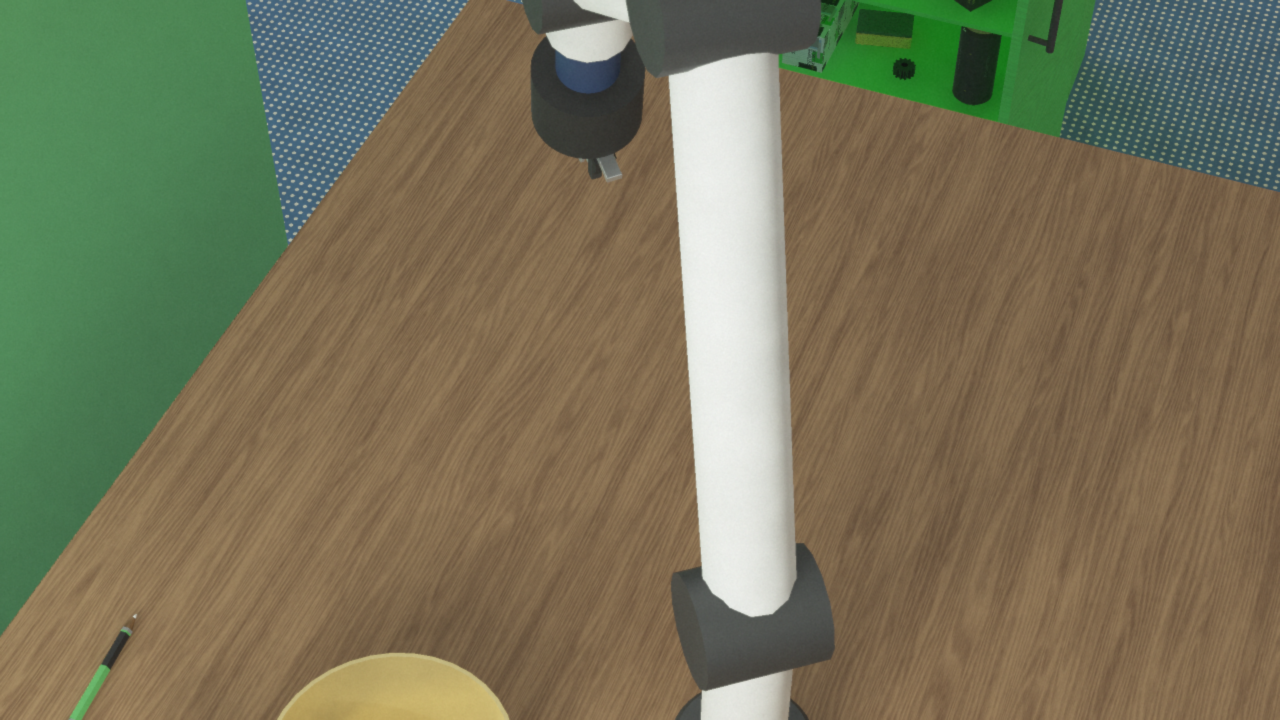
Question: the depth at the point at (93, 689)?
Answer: About 152 cm

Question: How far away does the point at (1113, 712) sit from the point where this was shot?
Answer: About 152 cm

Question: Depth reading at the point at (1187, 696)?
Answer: About 153 cm

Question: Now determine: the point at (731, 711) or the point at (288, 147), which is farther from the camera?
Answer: The point at (288, 147)

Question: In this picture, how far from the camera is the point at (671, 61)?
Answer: About 108 cm

